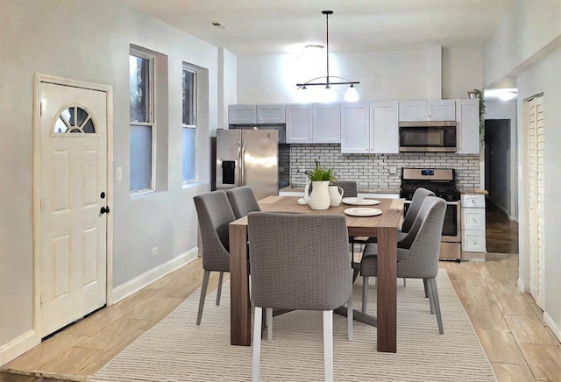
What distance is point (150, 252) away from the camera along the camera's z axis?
16.3 feet

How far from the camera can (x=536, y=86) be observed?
4176mm

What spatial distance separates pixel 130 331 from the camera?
12.0 feet

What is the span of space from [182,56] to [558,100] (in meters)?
3.78

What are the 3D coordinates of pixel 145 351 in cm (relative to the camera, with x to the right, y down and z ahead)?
(-88, 105, 324)

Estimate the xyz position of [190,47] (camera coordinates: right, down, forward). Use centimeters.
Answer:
(-104, -166, 573)

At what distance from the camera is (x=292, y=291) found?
2773 mm

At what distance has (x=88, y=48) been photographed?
12.9 ft

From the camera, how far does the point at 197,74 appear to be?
6.27 m

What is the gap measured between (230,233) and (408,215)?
1.96m

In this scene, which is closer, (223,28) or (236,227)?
(236,227)

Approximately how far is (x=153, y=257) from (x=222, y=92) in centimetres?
257

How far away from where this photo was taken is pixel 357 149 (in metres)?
6.48

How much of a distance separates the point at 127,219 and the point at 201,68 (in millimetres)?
2463

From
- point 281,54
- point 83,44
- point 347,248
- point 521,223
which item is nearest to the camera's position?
point 347,248

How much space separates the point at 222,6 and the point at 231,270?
2.60 metres

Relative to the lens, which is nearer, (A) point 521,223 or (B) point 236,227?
(B) point 236,227

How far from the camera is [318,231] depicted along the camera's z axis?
2.71m

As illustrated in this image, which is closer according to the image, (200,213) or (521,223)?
(200,213)

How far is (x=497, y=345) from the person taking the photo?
11.0ft

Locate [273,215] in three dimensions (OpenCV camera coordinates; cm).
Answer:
(-4, 14, 274)

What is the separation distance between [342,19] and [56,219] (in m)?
3.30

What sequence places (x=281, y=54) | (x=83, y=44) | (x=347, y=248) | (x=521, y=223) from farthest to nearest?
(x=281, y=54) → (x=521, y=223) → (x=83, y=44) → (x=347, y=248)
